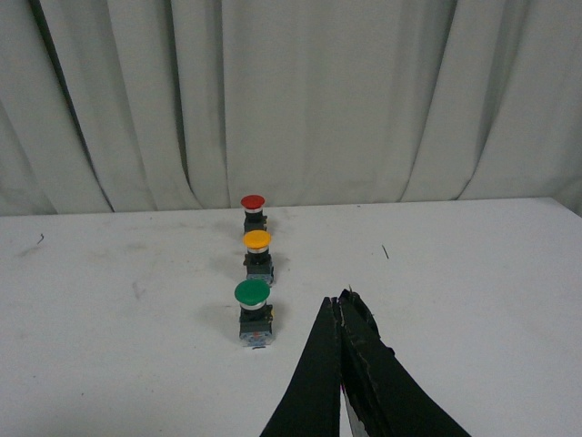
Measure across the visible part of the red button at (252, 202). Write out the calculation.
Real size ≈ 3.6 cm
Opposite edges: (241, 202), (264, 202)
Size in the image = 264 - 241 = 23 px
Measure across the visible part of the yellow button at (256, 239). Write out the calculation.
Real size ≈ 3.6 cm
Opposite edges: (243, 239), (270, 239)
Size in the image = 270 - 243 = 27 px
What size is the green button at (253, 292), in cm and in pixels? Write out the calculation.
Real size ≈ 3.7 cm
Opposite edges: (235, 292), (269, 292)
Size in the image = 269 - 235 = 34 px
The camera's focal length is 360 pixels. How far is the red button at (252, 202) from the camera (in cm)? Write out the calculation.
Depth = focal length * real size / size in the image = 360 * 3.6 / 23 = 56.3 cm
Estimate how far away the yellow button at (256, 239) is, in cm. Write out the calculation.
Depth = focal length * real size / size in the image = 360 * 3.6 / 27 = 48.0 cm
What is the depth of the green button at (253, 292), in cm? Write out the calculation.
Depth = focal length * real size / size in the image = 360 * 3.7 / 34 = 39.2 cm
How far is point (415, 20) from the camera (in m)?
0.53
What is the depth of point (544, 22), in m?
0.53
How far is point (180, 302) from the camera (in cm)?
48.6
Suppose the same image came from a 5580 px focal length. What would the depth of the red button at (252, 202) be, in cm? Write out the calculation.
Depth = focal length * real size / size in the image = 5580 * 3.6 / 23 = 873.4 cm
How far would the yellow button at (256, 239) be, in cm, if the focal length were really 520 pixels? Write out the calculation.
Depth = focal length * real size / size in the image = 520 * 3.6 / 27 = 69.3 cm
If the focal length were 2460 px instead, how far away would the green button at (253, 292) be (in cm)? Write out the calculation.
Depth = focal length * real size / size in the image = 2460 * 3.7 / 34 = 267.7 cm
